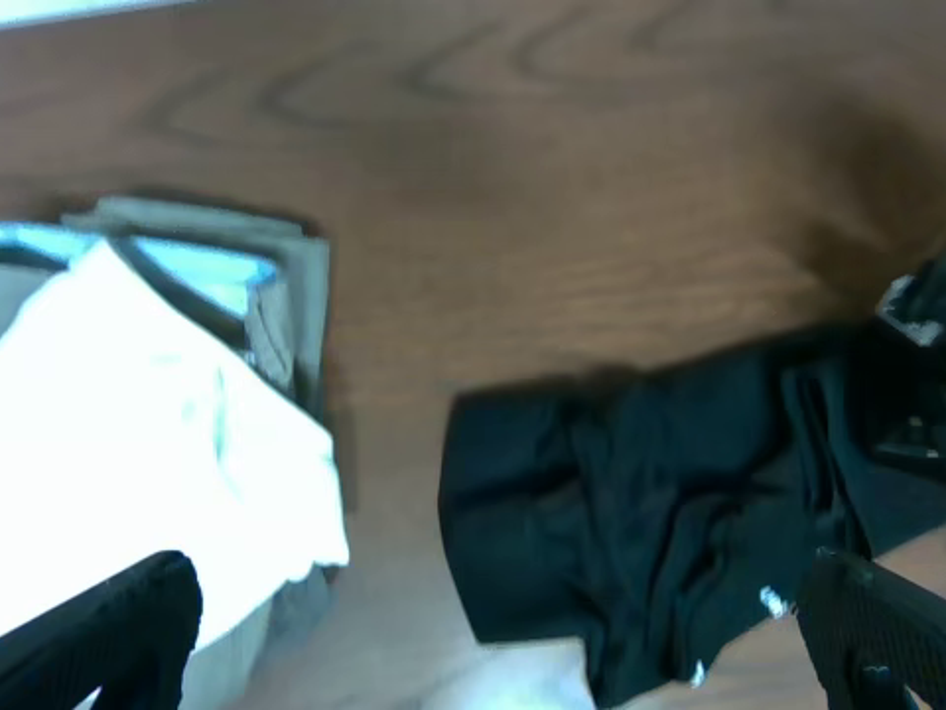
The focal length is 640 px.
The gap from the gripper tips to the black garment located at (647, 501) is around 364 millimeters.
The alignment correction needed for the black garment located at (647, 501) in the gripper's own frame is 100 millimeters to the right and 211 millimeters down.
